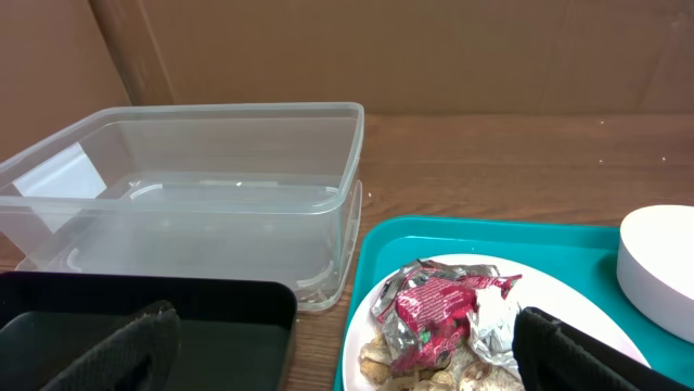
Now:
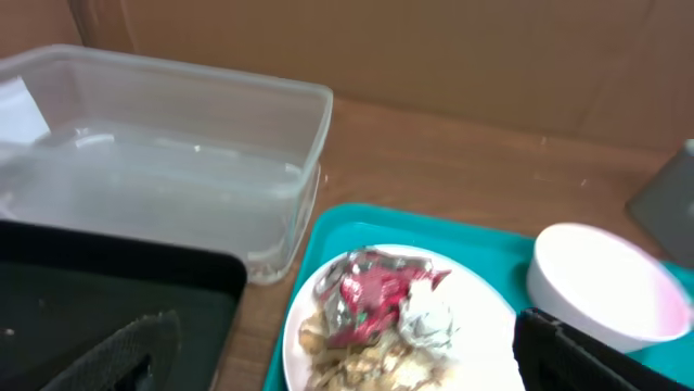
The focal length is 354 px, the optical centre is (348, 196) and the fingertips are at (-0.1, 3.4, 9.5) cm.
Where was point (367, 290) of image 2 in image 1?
[426, 306]
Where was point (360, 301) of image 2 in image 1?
[420, 319]
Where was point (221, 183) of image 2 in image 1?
[259, 209]
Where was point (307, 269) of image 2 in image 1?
[360, 291]
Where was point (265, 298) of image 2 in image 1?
[319, 327]
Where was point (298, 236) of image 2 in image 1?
[347, 257]
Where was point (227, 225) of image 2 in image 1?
[271, 254]
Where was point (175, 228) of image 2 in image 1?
[221, 264]
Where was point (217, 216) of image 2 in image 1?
[260, 246]
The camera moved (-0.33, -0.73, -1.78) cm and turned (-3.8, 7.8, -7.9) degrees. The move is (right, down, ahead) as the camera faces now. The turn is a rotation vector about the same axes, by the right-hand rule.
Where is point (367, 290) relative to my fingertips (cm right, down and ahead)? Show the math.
Match in image 1: (426, 306)
Lens distortion: small
Without the rotation = (426, 306) rotated by (3.8, -7.8, 7.9) degrees = (362, 285)
Disparity in x = 362 - 367 = -5 px, too small to triangulate
Estimated depth: about 22.4 cm
Right of the camera = (x - centre x) * depth / focal length = (367 - 348) * 22.4 / 354 = 1.2 cm
Down from the camera = (y - centre y) * depth / focal length = (290 - 196) * 22.4 / 354 = 5.9 cm
Offset = (right, down, depth) - fingertips = (1.2, 5.9, 22.4) - (-0.1, 3.4, 9.5) = (1.3, 2.5, 12.9) cm
Between the fingers? no
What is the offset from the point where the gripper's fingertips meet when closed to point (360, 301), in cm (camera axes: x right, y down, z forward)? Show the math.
Match in image 1: (420, 319)
Lens distortion: small
Without the rotation = (420, 319) rotated by (3.8, -7.8, 7.9) degrees = (355, 297)
Disparity in x = 355 - 360 = -5 px, too small to triangulate
Estimated depth: about 21.6 cm
Right of the camera = (x - centre x) * depth / focal length = (360 - 348) * 21.6 / 354 = 0.7 cm
Down from the camera = (y - centre y) * depth / focal length = (301 - 196) * 21.6 / 354 = 6.4 cm
Offset = (right, down, depth) - fingertips = (0.7, 6.4, 21.6) - (-0.1, 3.4, 9.5) = (0.8, 3.0, 12.1) cm
Between the fingers? no
